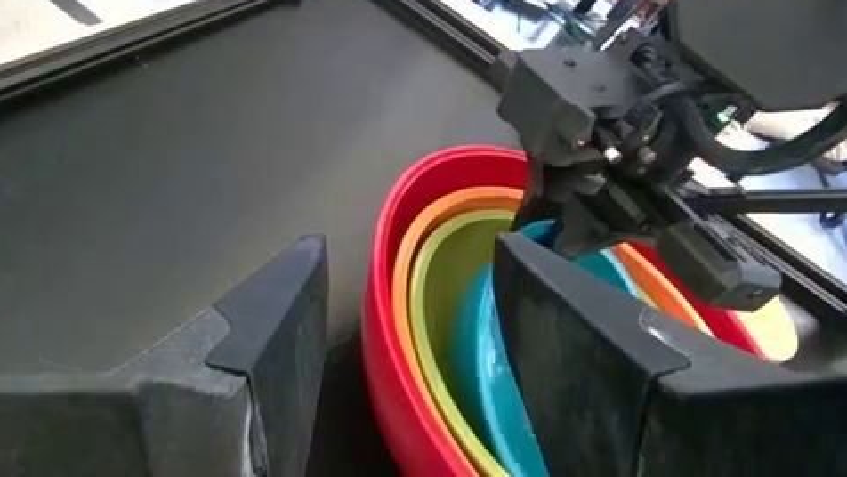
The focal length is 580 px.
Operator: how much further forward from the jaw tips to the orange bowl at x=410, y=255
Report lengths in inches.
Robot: Looking down the gripper's axis, the fingertips are behind the orange bowl at x=410, y=255 by 7.0 in.
